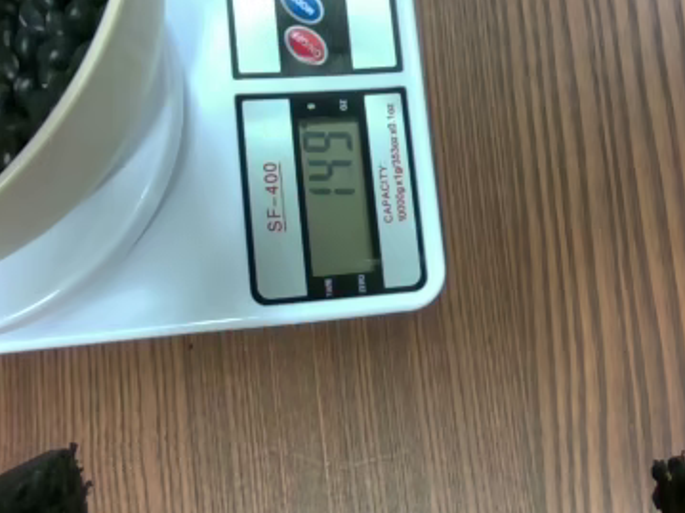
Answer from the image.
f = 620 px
**To center the white bowl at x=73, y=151 on the gripper's axis, what sideways and vertical motion is required? [centimetres] Use a full sentence.**
In the plane perpendicular to the gripper's axis, the tool must move to align with the white bowl by 6.1 cm left and 4.0 cm up.

**Question for the scene: gripper goes 8.4 cm ahead in its facing direction — is the white bowl still beyond it? Write 1 for yes and 0 for no.**
0

**Operator question: is the kitchen scale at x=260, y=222 to the gripper's left in this view? Write 1 for yes and 0 for no.**
1

